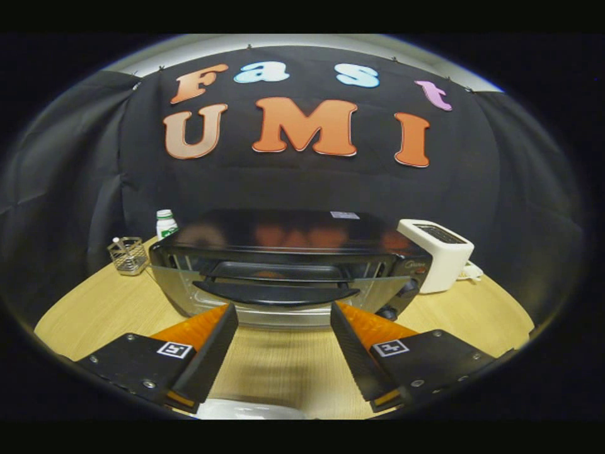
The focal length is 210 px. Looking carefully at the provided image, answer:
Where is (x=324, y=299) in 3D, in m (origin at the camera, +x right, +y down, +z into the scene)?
(0.021, 0.075, 0.176)

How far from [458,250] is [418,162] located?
50.0 centimetres

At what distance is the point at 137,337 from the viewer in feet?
0.208

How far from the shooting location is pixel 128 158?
0.659 metres

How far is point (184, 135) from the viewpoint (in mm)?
649

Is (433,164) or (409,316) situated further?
(433,164)

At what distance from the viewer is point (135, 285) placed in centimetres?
38.8

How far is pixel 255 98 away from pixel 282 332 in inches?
32.55

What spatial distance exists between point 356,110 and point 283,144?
1.025ft

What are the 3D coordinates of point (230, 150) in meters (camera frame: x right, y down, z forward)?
(-0.258, -0.330, 0.684)

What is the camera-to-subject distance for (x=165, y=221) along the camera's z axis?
0.471 meters

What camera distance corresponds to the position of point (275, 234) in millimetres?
308

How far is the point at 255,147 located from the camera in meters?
0.683

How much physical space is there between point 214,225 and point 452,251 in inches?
19.31

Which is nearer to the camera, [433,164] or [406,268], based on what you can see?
[406,268]

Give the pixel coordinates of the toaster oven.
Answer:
[279, 265]

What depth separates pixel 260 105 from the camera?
24.26 inches

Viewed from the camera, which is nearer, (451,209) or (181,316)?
(181,316)
